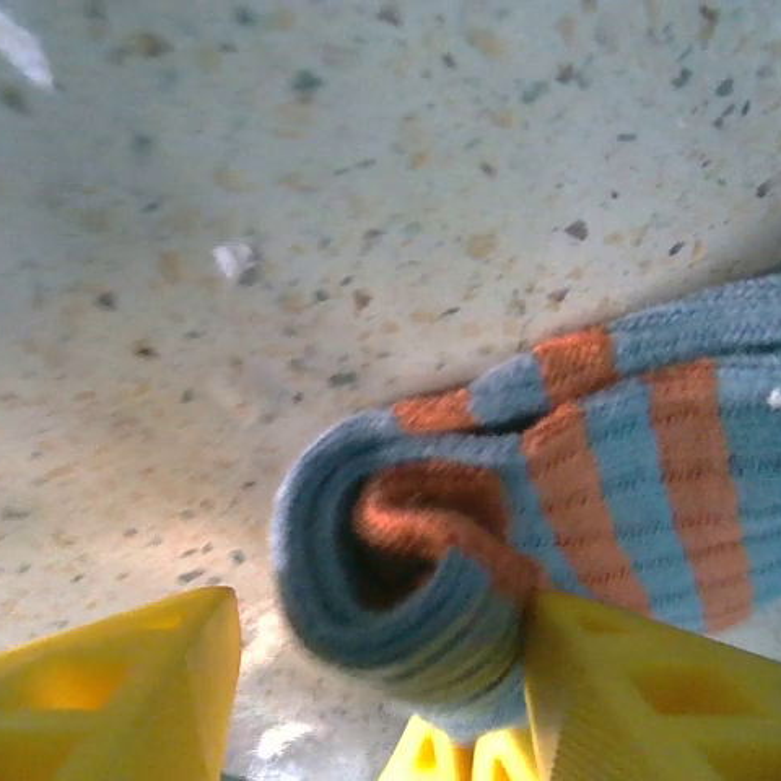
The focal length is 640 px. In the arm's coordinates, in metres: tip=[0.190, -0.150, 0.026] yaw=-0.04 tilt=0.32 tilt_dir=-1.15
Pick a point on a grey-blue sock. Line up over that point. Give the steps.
Grey-blue sock: pixel (695, 472)
Going straight down, the gripper lands at: (377, 622)
Gap right in the image ≈ 0.044 m
Gap up in the image ≈ 0.021 m
Image right, in the arm's axes = (cos(yaw), sin(yaw)) = (cos(-0.04), sin(-0.04)) = (0.999, -0.040)
Image up, in the arm's axes = (-sin(yaw), cos(yaw)) = (0.040, 0.999)
Move = gap right × image right + gap up × image up = 0.044 × (0.999, -0.040) + 0.021 × (0.040, 0.999) = (0.045, 0.019) m
New position = tip + move = (0.190, -0.150) + (0.045, 0.019) = (0.235, -0.131) m
Distance to move = √(0.045² + 0.019²) = 0.049 m
Lined up before the move (within 0.02 m)? 0.049 ≥ 0.02, so no
